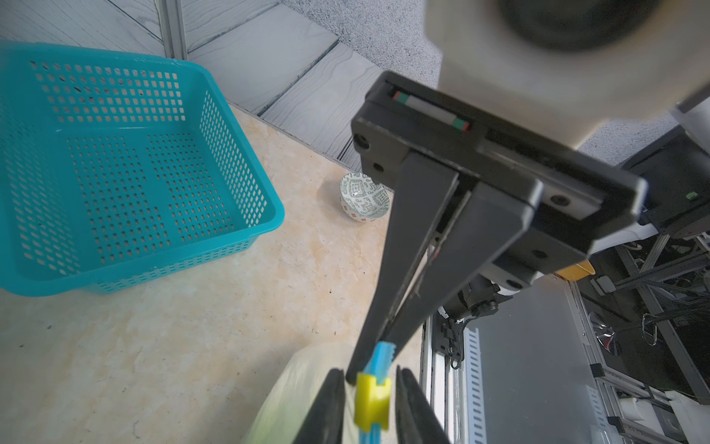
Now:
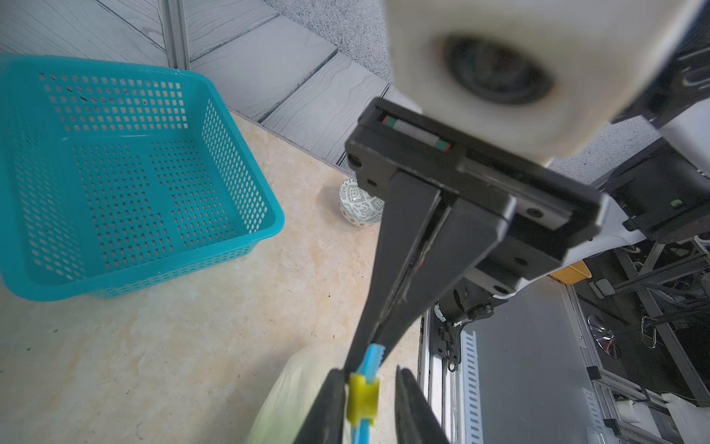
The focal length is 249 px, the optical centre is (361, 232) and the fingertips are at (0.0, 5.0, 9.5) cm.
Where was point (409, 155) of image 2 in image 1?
[423, 134]
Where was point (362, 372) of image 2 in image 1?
[371, 372]
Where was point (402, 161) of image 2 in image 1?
[415, 140]
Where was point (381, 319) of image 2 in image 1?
[390, 315]
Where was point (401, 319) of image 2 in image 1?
[413, 316]
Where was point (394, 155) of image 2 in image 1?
[406, 134]
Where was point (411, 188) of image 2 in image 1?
[426, 172]
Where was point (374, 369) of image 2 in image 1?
[385, 368]
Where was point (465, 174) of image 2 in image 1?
[486, 156]
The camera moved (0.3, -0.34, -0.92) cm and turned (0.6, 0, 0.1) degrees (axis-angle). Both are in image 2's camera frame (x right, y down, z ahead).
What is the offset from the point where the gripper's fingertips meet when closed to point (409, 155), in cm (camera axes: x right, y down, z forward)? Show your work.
Match in image 1: (423, 134)
Lens distortion: small
Without the rotation = (423, 134) rotated by (-0.6, 0, -0.1) degrees = (423, 137)
Disparity in y = 137 - 155 = -18 px
Pixels from centre = 137 - 232 = -95 px
Depth = (focal length × move down - pixels from centre × move ahead) / disparity = (249 × (-0.34) - (-95) × (-0.92)) / (-18) = (-84.66 - 87.4) / (-18) = -172.06 / (-18) = 9.6 cm
Right of the camera ≈ 1.8 cm
Down from the camera ≈ -2.8 cm
Offset = (right, down, depth) - fingertips = (1.8, -2.8, 9.6) - (0.0, 5.0, 9.5) = (1.8, -7.8, 0.1) cm
Between the fingers? no
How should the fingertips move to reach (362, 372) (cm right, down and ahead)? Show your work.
Match in image 1: (371, 372)
Lens distortion: small
Without the rotation = (371, 372) rotated by (-0.6, 0, -0.1) degrees = (371, 375)
Disparity in x = 371 - 362 = 9 px, too small to triangulate
Estimated depth ≈ 8.8 cm
Right of the camera ≈ 0.0 cm
Down from the camera ≈ 4.6 cm
Offset = (right, down, depth) - fingertips = (0.0, 4.6, 8.8) - (0.0, 5.0, 9.5) = (0.0, -0.4, -0.7) cm
Between the fingers? yes
